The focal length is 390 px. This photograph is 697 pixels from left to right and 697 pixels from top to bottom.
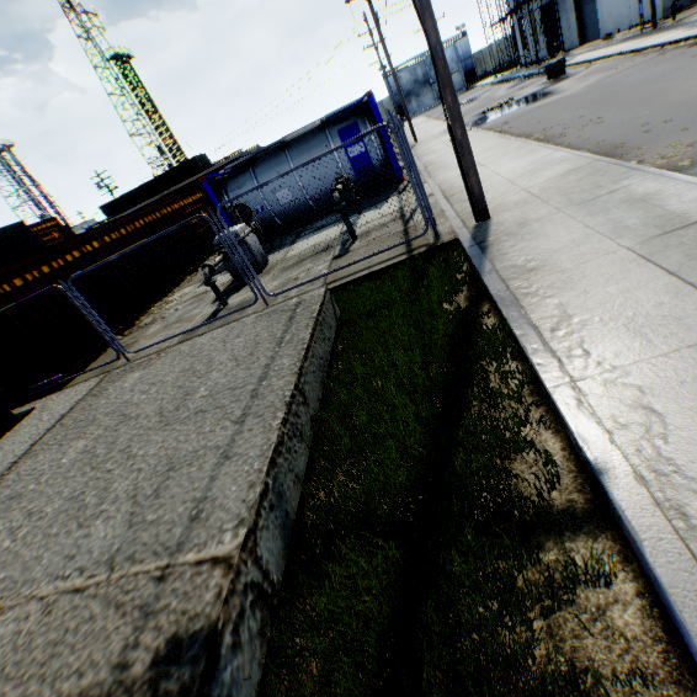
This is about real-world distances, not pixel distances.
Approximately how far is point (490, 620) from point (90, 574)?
2805mm

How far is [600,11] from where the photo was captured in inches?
1005

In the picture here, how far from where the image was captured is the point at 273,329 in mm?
5588

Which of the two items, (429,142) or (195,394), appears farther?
(429,142)

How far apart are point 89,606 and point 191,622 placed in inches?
38.9

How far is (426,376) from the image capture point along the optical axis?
12.9ft

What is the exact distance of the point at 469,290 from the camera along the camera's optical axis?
216 inches

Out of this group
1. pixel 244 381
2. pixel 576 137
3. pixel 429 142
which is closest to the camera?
pixel 244 381

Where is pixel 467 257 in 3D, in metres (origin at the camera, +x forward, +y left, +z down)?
(6.32, -1.95, -1.49)

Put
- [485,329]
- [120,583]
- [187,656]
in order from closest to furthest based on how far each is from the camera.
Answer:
[187,656]
[120,583]
[485,329]

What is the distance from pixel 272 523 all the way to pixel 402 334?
2.80 meters

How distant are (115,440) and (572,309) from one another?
5.31 m

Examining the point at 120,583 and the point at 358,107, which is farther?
the point at 358,107

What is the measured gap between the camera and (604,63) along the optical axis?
18321 mm

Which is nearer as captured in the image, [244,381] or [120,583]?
[120,583]

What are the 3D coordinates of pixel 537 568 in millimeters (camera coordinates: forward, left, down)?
(2353, -1126, 1301)

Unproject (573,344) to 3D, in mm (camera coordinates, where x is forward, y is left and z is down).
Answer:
(3461, -2018, -44)

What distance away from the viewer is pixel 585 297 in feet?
12.9

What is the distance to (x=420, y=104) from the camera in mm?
52737

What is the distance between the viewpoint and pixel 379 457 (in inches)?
128

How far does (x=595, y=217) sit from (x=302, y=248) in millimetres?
8135

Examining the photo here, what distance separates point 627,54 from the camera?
1702 centimetres

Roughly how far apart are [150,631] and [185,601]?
0.72ft
